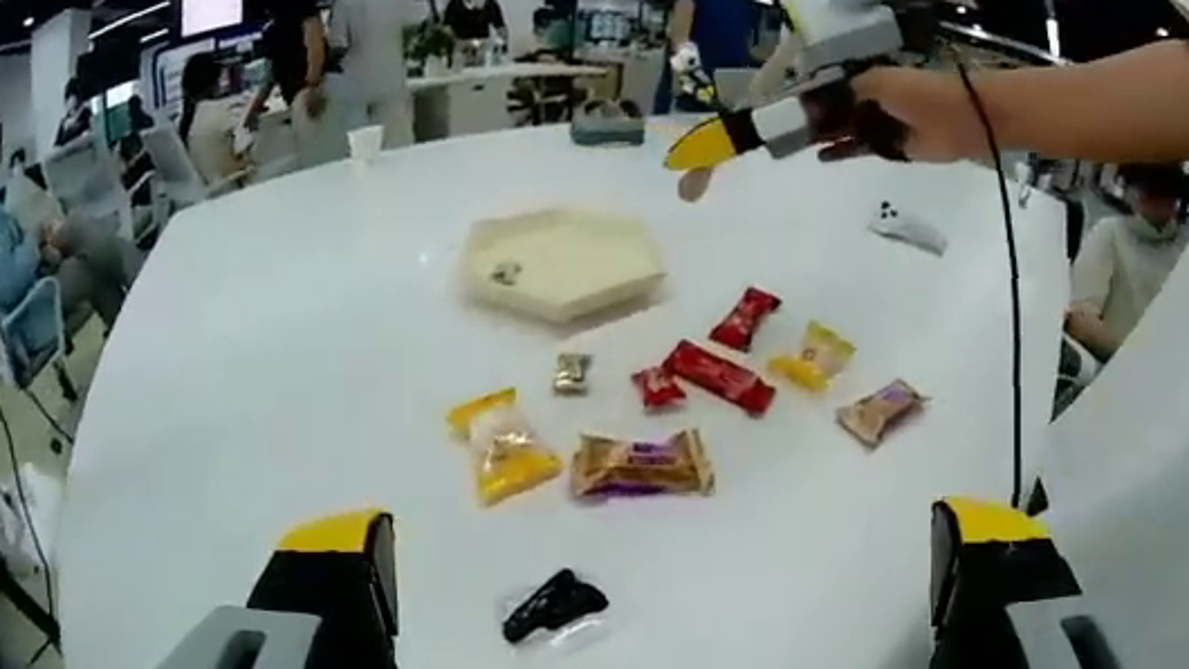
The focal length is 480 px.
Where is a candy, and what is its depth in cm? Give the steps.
Pixel: (698, 367)
Edge pixels: (674, 353), (770, 402)
Apparent size = sqrt((770 - 674)**2 + (402 - 353)**2) = 108 px
Physical size ~ 8.1 cm
Depth = focal length * physical size / apparent size = 480 * 8.1 / 108 = 36.0 cm
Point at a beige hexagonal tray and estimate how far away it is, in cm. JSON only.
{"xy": [559, 266], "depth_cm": 48.5}
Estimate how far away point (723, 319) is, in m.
0.411
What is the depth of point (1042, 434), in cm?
30.2
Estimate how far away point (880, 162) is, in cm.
115.8
